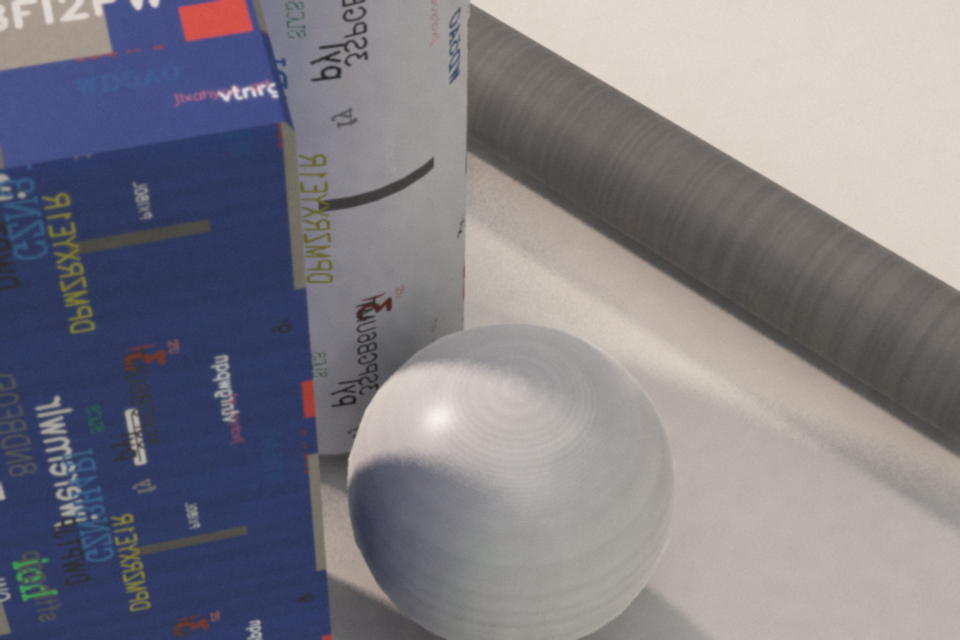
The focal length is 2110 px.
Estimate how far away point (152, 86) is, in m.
0.205
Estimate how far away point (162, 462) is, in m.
0.238
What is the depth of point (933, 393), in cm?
39.2
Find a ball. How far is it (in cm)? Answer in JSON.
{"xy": [511, 485], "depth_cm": 33.5}
